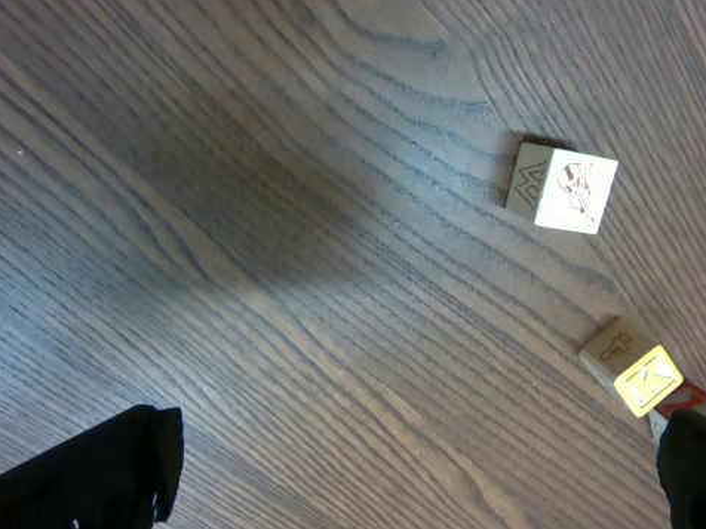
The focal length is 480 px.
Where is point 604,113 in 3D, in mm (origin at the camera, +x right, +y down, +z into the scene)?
(112, -67, 203)

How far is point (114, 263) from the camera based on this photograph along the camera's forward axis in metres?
0.20

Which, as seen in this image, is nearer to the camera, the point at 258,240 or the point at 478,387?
the point at 258,240

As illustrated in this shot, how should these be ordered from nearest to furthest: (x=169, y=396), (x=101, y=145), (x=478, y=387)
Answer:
1. (x=101, y=145)
2. (x=169, y=396)
3. (x=478, y=387)

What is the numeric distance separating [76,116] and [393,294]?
139 mm

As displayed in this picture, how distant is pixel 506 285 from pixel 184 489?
0.595 feet

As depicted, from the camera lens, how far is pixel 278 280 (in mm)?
209

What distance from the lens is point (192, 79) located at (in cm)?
18.0

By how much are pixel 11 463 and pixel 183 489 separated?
7.1 centimetres

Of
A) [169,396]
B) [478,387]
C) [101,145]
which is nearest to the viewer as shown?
[101,145]

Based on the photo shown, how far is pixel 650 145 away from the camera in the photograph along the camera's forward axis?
211 millimetres

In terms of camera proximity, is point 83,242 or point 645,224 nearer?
point 83,242

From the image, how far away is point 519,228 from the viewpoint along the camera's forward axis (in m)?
0.22

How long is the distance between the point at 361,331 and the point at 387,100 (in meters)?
0.10

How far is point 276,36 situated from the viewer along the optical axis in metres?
0.18

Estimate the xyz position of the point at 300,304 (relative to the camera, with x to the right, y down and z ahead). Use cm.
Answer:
(-2.2, 1.8, 21.4)

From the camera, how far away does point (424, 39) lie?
185 mm

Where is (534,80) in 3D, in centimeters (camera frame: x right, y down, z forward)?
(7.6, -7.7, 19.5)

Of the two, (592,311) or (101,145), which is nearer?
(101,145)

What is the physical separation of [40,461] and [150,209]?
5.23 inches

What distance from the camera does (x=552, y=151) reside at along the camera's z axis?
178mm

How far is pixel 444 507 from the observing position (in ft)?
0.87

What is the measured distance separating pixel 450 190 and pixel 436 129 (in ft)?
0.09
